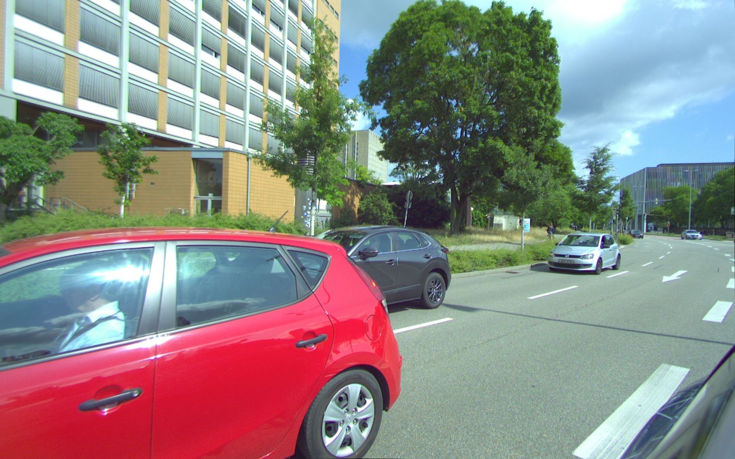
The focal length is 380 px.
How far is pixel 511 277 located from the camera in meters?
11.8

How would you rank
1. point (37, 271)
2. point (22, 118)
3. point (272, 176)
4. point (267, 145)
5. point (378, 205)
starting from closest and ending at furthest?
point (37, 271) → point (267, 145) → point (272, 176) → point (22, 118) → point (378, 205)

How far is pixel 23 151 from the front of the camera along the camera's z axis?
18680 mm

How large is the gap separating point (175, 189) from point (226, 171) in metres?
3.59

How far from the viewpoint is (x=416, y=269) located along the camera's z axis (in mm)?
6748

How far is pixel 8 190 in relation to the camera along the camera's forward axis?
803 inches

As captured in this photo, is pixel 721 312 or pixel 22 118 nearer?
pixel 721 312

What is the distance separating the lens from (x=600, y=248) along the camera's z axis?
1345cm

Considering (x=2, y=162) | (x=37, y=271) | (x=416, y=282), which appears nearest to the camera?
(x=37, y=271)

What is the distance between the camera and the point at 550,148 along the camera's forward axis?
27727 millimetres

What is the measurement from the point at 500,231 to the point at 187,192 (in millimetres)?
26131

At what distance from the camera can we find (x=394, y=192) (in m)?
40.0

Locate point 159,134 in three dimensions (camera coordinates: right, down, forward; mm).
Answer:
(-16255, -6995, 30382)

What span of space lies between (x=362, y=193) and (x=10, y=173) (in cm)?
2515

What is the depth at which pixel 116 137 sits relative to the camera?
1577cm

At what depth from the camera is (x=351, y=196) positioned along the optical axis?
35.0m

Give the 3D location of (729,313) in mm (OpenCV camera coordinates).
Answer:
(6697, 1560, 6937)

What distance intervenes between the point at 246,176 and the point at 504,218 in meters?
30.8

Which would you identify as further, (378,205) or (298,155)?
(378,205)

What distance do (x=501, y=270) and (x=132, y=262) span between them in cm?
1319

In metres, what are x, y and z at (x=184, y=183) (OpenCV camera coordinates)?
(-10.26, -2.33, 21.90)

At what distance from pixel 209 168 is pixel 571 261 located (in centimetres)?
1996

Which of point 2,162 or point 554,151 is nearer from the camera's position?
point 2,162
